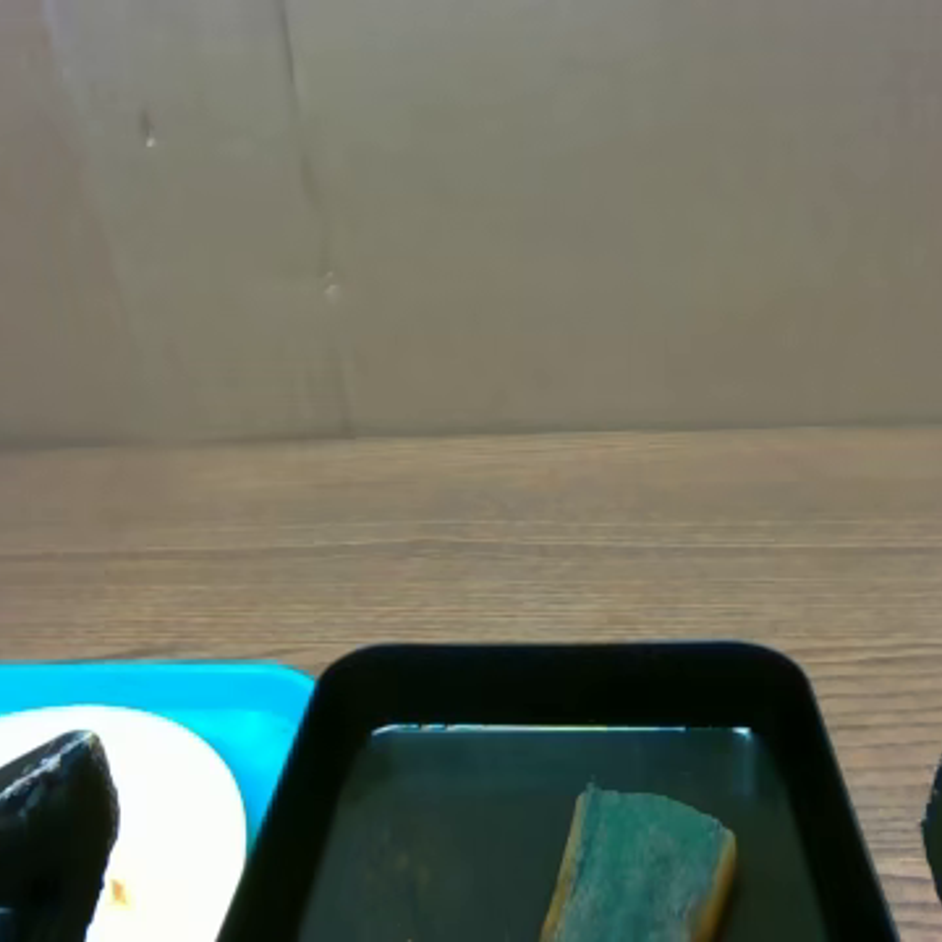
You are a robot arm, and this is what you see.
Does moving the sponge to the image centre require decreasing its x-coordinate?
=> yes
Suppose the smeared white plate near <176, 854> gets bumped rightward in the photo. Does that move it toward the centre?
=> yes
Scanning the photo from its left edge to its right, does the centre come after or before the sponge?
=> before
